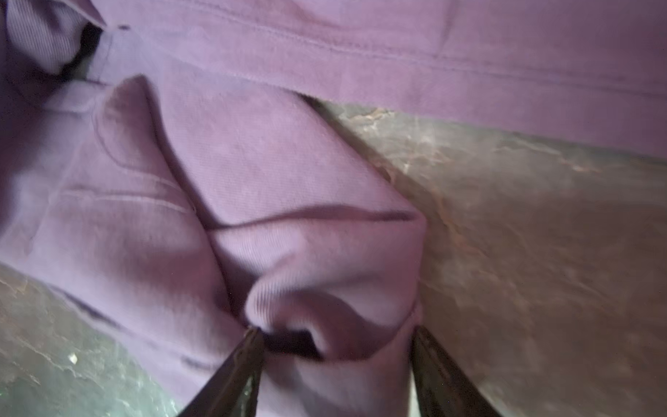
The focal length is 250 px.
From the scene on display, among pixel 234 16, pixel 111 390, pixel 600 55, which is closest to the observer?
pixel 600 55

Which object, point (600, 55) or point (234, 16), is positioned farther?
point (234, 16)

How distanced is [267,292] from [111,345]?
6.95 inches

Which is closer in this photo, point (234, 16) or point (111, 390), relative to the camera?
point (234, 16)

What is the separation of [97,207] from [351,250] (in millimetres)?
123

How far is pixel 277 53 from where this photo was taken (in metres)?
0.109

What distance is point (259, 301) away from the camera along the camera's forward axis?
3.63 inches

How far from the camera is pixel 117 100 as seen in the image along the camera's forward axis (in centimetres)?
12.5

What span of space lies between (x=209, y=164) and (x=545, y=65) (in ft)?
0.466

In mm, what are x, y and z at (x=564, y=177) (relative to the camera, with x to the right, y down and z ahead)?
(85, -11, 89)

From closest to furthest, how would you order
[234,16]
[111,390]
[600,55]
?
1. [600,55]
2. [234,16]
3. [111,390]

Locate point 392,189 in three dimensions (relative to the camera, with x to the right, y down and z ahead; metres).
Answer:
(0.024, -0.007, 0.100)

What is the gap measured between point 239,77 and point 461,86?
97 mm

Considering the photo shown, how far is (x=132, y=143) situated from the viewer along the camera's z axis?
0.121 metres

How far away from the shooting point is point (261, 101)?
111 mm

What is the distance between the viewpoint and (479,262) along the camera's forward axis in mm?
99

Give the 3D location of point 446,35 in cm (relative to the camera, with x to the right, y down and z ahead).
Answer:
(4.4, -6.3, 9.5)

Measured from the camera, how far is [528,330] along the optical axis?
0.308 ft

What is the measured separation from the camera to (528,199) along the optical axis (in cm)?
9.3

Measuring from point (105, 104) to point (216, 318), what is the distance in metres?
0.117

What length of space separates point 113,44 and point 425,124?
0.193 meters

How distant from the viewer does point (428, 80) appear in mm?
98

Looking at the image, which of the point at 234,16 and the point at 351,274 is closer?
the point at 351,274
